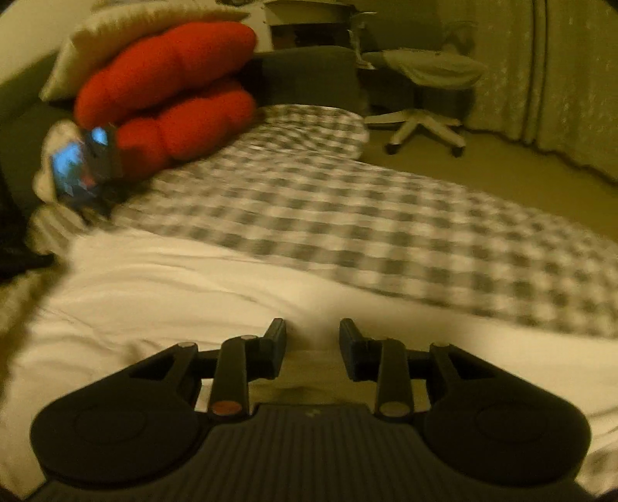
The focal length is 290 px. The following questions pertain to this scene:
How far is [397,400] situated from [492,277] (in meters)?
0.163

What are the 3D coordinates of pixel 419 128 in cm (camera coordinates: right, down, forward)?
(55.2, -65.1, 126.7)

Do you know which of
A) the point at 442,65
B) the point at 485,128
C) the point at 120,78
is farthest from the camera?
the point at 485,128

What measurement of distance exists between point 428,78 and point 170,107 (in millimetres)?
936

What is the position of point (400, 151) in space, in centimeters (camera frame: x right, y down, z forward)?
(40.0, -47.0, 116.8)

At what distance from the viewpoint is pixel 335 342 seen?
0.537 ft

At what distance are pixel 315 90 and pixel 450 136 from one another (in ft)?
3.001

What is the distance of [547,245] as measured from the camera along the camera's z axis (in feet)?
0.623

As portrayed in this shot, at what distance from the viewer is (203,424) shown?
0.054 m

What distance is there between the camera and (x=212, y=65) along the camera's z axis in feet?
1.178

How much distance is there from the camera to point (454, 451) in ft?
0.135

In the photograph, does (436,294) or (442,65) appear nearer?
(436,294)

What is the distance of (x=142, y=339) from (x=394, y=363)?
0.566 ft

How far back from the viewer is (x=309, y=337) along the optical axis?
0.167m

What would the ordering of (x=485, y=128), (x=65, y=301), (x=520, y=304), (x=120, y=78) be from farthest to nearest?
(x=485, y=128) > (x=120, y=78) > (x=65, y=301) > (x=520, y=304)

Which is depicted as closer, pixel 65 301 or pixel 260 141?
pixel 65 301

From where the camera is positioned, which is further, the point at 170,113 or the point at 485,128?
the point at 485,128

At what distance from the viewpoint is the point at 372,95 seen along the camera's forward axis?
147.1 centimetres

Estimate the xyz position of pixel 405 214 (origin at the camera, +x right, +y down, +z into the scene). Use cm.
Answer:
(8.5, -3.8, 24.2)

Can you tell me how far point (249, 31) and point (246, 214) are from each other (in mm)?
397

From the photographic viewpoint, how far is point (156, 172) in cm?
38.8

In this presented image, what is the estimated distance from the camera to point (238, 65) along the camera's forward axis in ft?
1.363

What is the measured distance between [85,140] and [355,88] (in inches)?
21.30
